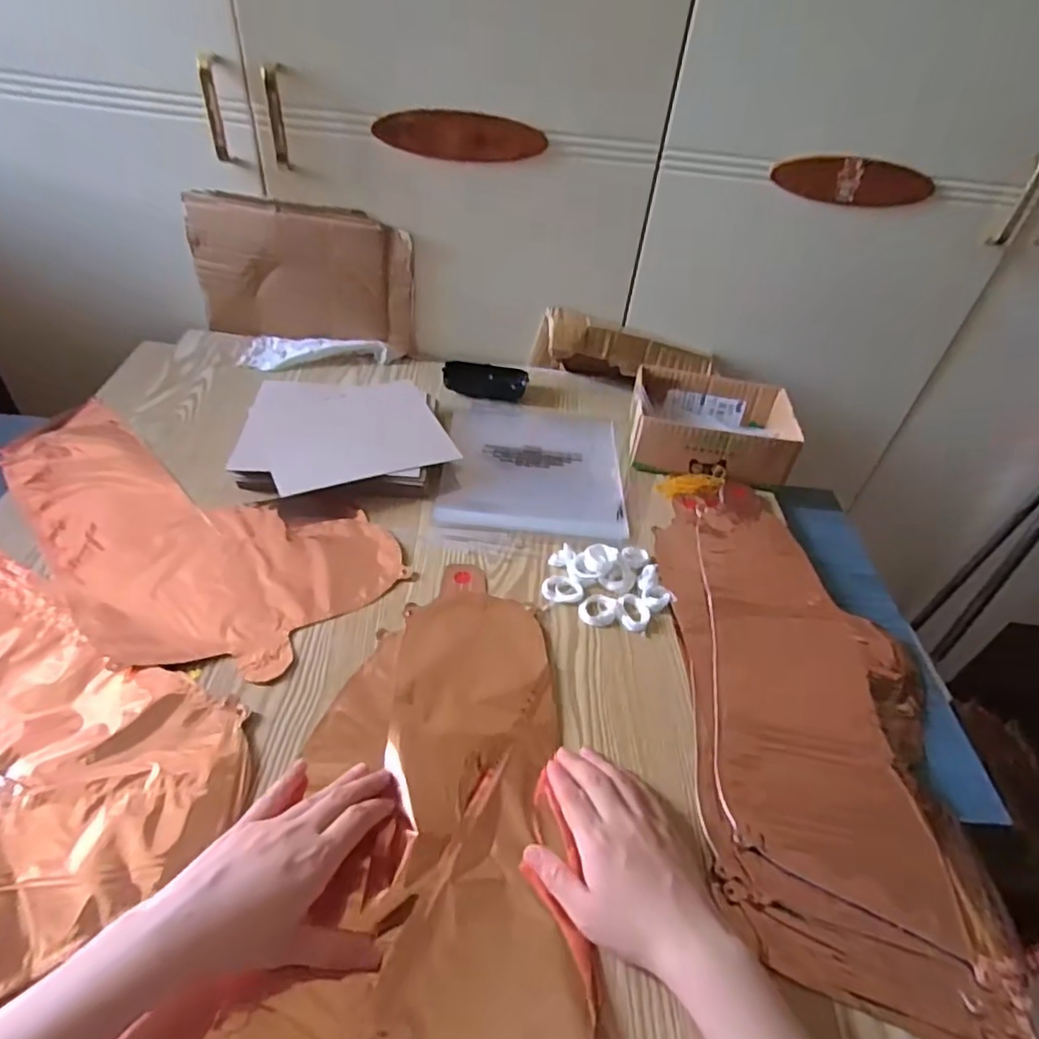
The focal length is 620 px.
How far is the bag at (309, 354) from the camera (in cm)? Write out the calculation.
Edge pixels: (241, 354), (399, 354)
Physical size: about 20.9 cm
Size in the image = 399 - 241 = 158 px
Depth = focal length * physical size / size in the image = 620 * 20.9 / 158 = 82.0 cm
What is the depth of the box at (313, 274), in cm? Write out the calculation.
Edge pixels: (192, 257), (413, 287)
Physical size: about 28.9 cm
Size in the image = sqrt((413 - 192)^2 + (287 - 257)^2) = 223 px
Depth = focal length * physical size / size in the image = 620 * 28.9 / 223 = 80.3 cm
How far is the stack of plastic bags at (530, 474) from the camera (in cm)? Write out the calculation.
Edge pixels: (432, 508), (629, 530)
Physical size: about 23.0 cm
Size in the image = sqrt((629 - 432)^2 + (530 - 508)^2) = 198 px
Depth = focal length * physical size / size in the image = 620 * 23.0 / 198 = 72.0 cm
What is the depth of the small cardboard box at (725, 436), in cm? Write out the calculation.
Edge pixels: (631, 414), (804, 439)
Physical size: about 20.8 cm
Size in the image = sqrt((804 - 631)^2 + (439 - 414)^2) = 175 px
Depth = focal length * physical size / size in the image = 620 * 20.8 / 175 = 73.7 cm
